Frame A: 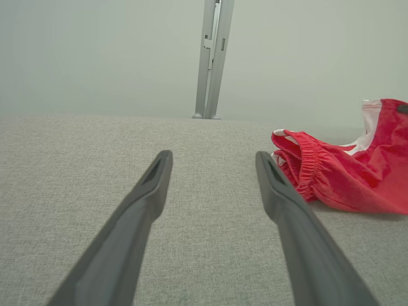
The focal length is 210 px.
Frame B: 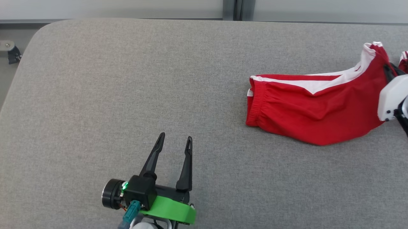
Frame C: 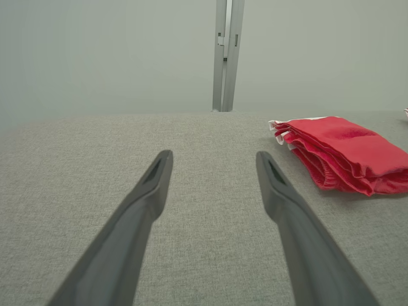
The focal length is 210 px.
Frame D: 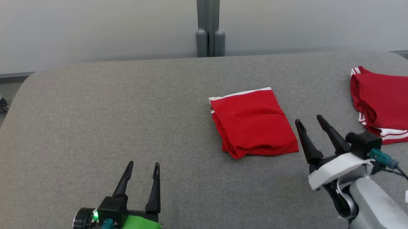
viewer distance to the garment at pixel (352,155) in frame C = 23 cm.
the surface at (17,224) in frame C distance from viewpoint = 21 cm.
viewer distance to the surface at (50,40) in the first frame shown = 57 cm.
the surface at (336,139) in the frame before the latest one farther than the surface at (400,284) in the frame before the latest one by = 11 cm.
